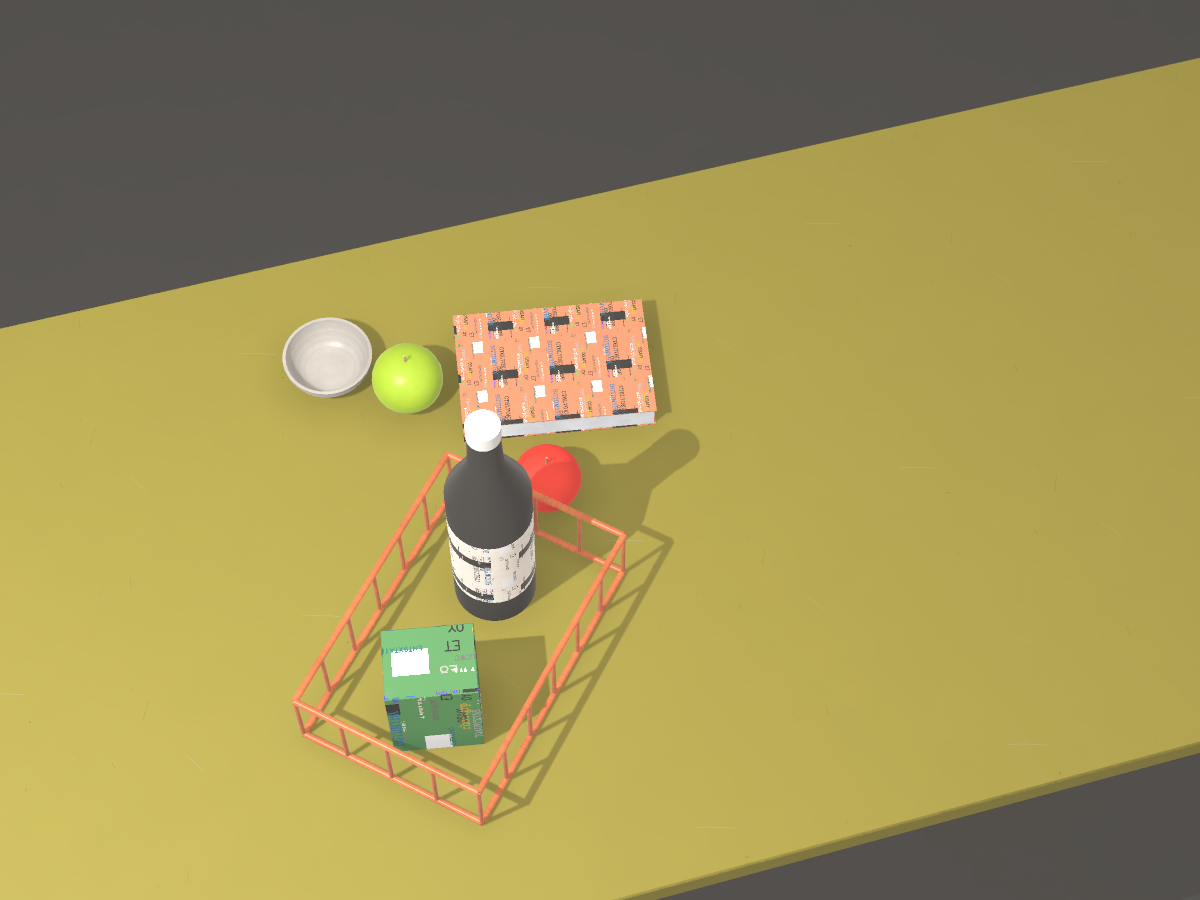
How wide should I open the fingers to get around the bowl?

0.09 m

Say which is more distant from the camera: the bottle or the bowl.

The bowl

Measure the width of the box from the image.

0.08 m

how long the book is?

0.19 m

